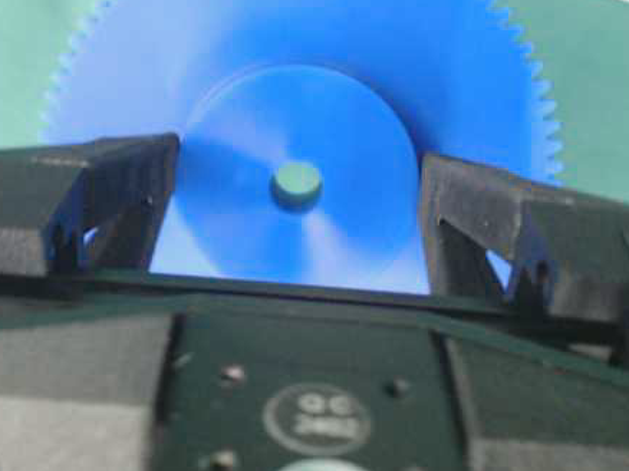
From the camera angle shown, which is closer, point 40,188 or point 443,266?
point 40,188

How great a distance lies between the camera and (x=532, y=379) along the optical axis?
0.313 feet

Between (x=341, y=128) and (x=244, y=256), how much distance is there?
0.104 ft

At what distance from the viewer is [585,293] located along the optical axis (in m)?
0.12

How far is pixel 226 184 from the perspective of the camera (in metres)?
0.18

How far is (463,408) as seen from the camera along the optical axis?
0.09 meters

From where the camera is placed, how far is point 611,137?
28.0 centimetres

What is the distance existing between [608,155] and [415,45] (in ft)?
0.41

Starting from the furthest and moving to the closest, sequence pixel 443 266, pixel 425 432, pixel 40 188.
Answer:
pixel 443 266 > pixel 40 188 > pixel 425 432

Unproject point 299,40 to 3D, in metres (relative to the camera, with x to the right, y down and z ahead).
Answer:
(-0.003, -0.037, 0.177)

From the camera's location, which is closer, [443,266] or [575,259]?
[575,259]

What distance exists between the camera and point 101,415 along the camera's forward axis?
85mm

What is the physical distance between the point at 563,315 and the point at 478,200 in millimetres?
40

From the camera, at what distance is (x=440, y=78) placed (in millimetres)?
179

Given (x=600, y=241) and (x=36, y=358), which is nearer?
(x=36, y=358)

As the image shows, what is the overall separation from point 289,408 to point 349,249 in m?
0.10

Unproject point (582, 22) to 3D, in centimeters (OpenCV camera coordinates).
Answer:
(7.7, -6.1, 26.9)

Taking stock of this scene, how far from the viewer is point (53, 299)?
11.9cm

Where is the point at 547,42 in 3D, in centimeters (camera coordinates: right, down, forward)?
(6.7, -5.6, 27.1)

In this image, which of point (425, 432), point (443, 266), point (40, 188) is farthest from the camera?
point (443, 266)

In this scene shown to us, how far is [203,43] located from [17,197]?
0.07 meters

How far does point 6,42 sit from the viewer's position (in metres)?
0.27
